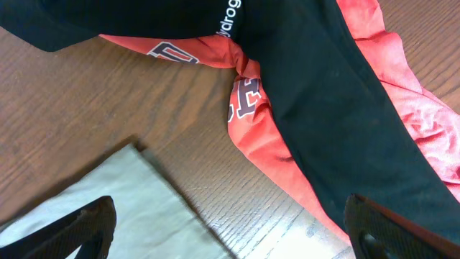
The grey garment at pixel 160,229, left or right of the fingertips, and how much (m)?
left by 0.072
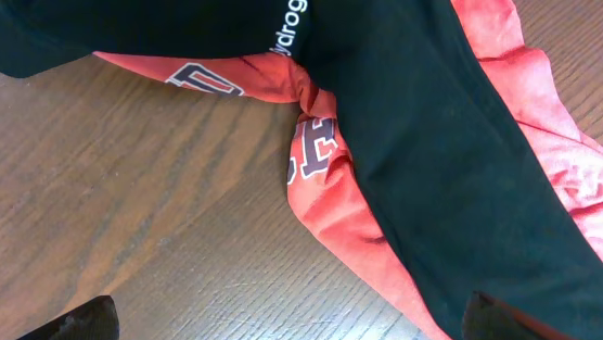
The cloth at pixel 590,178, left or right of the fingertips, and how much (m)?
right by 0.216
